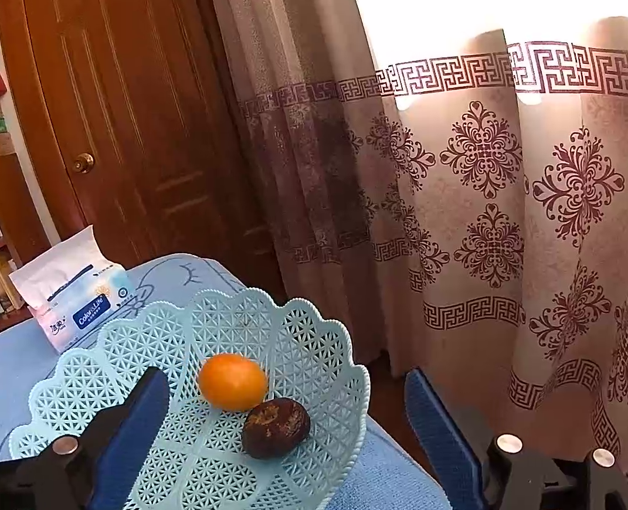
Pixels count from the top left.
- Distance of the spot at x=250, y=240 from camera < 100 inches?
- yep
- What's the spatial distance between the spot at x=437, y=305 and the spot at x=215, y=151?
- 36.0 inches
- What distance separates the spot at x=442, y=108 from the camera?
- 18.1 inches
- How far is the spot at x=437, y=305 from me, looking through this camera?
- 23.4 inches
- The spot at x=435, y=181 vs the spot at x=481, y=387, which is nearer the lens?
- the spot at x=435, y=181
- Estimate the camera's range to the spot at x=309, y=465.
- 6.3 inches
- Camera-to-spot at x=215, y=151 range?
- 46.3 inches
